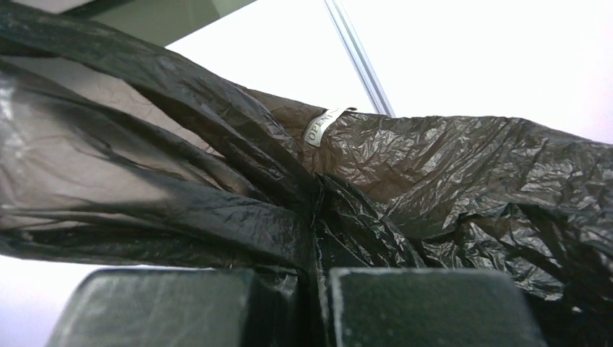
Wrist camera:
What's the distance to pixel [304, 67] from the camera position? 716 millimeters.
Q: distance between pixel [304, 67] and pixel [217, 36]? 198 millimeters.
Give an estimate of the distance between pixel [219, 60] and pixel [289, 90]. 165 millimeters.
